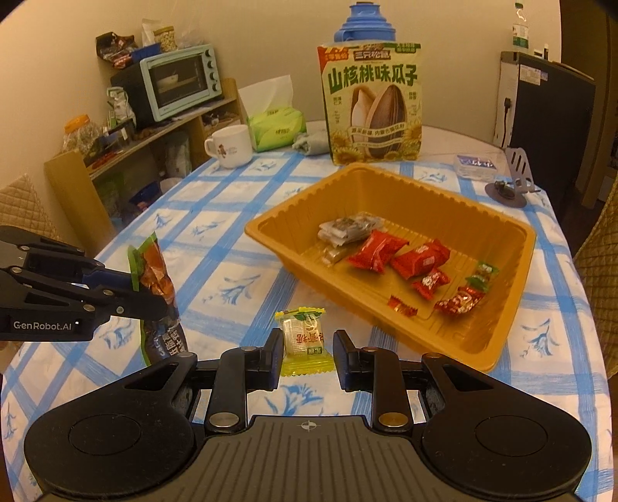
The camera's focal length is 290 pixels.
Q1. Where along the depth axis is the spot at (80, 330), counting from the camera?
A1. Roughly 10.8 cm.

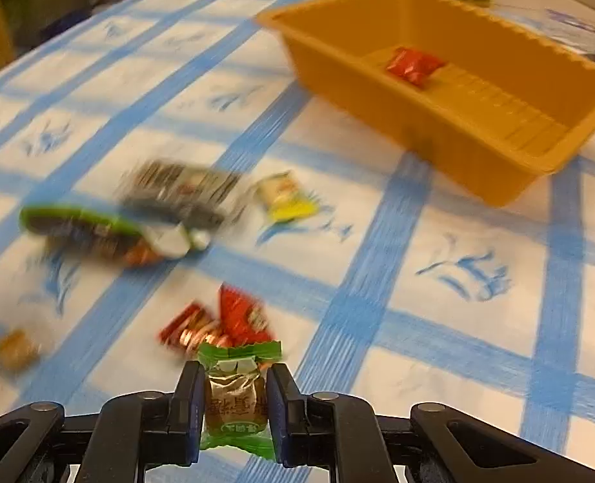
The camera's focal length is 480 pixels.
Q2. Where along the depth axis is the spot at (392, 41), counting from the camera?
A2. Roughly 48.0 cm.

